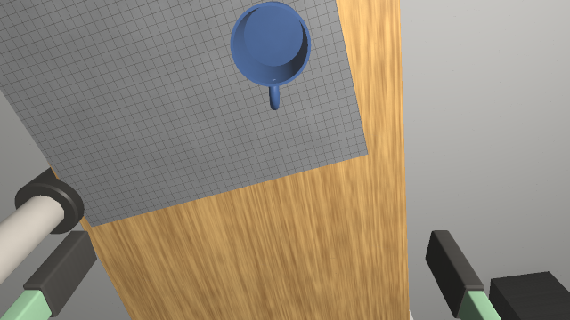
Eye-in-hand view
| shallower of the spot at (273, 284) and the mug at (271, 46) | the mug at (271, 46) |
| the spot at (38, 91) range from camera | 44.4 centimeters |
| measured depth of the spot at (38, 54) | 42.5 centimeters |
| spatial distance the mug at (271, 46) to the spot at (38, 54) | 29.0 centimeters |
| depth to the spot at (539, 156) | 128.1 centimeters |
